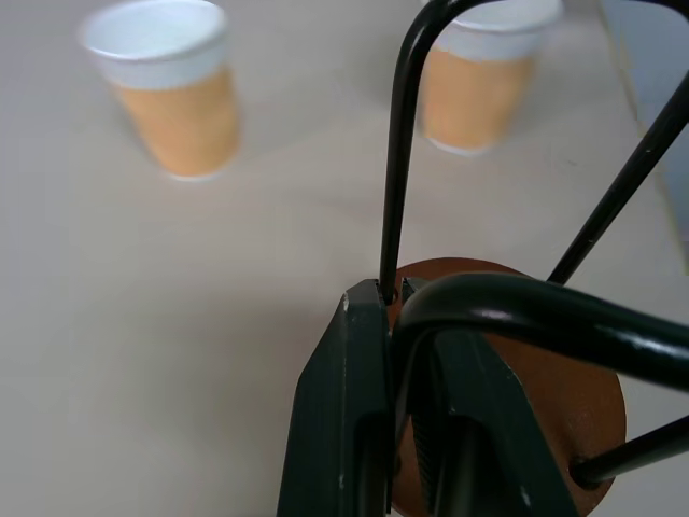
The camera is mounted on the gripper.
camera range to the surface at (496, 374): 65 mm
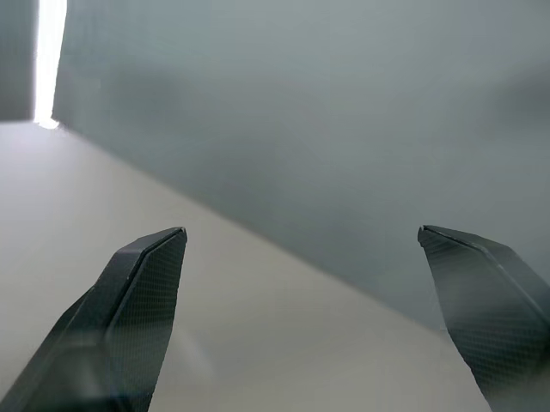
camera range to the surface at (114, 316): 61 mm
